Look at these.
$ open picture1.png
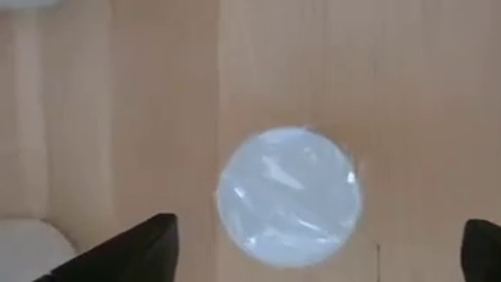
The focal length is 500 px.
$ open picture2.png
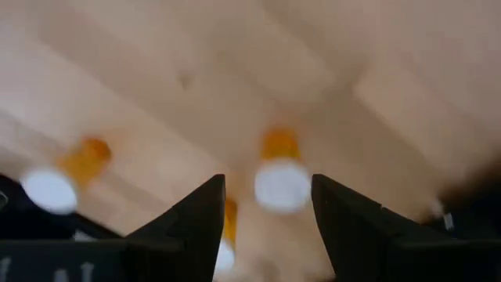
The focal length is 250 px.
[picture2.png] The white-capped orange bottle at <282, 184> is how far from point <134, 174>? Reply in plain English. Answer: It's about 7.3 in.
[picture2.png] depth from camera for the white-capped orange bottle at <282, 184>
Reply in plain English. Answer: Approximately 7.6 in.
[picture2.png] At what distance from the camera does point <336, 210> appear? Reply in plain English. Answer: Point <336, 210> sits about 3.2 in away.
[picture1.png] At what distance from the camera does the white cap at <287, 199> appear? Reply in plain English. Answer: Approximately 6.1 in.
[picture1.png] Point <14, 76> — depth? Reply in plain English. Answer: I'd say 9.1 in.
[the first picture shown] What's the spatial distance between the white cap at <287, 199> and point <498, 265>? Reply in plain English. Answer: My estimate is 3.0 in.
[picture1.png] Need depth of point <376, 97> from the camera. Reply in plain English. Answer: Its depth is about 8.3 in.
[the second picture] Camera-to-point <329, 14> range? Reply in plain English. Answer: Somewhere near 7.7 in.
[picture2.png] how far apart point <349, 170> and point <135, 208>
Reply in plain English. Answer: Straight line: 10.2 in.
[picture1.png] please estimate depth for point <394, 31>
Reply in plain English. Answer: About 8.2 in.
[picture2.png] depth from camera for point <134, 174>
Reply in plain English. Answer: I'd say 11.4 in.
